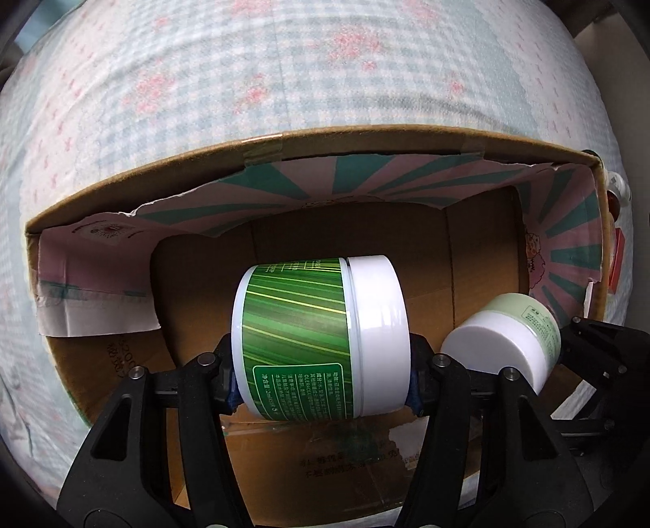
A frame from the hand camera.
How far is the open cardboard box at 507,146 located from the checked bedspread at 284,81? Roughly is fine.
15 cm
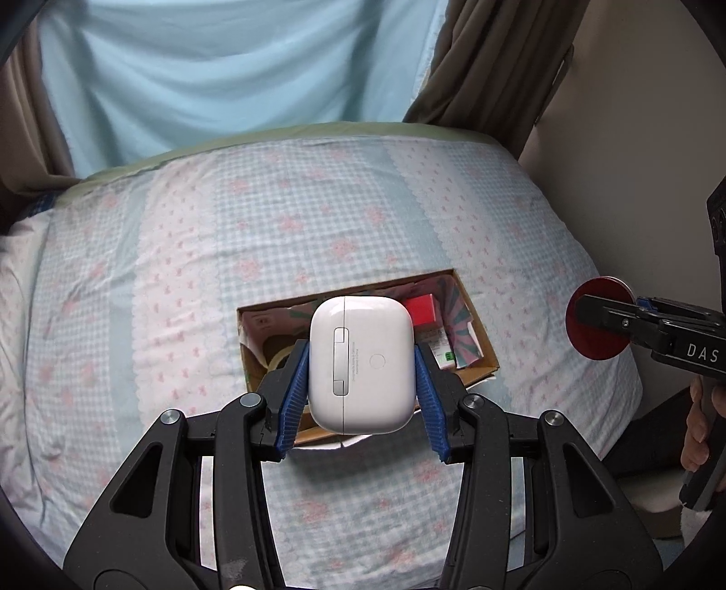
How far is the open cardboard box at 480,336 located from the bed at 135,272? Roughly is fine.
60 cm
